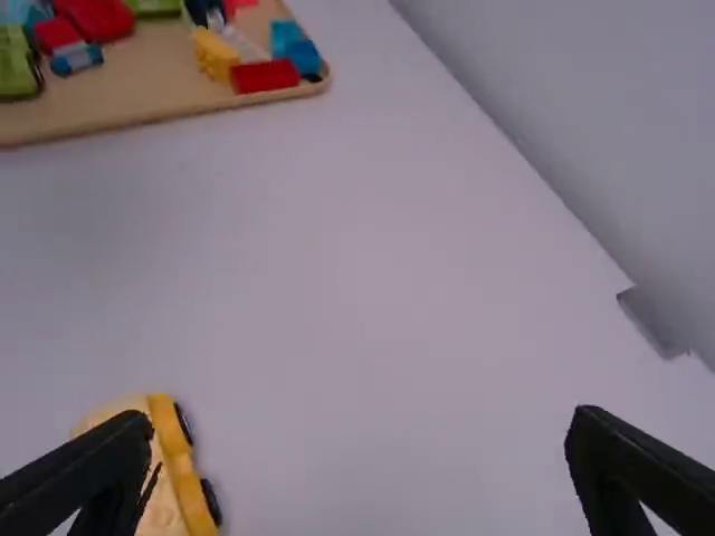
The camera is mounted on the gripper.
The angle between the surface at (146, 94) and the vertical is 90 degrees.
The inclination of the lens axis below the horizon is 55 degrees.
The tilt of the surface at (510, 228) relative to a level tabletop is 0 degrees.
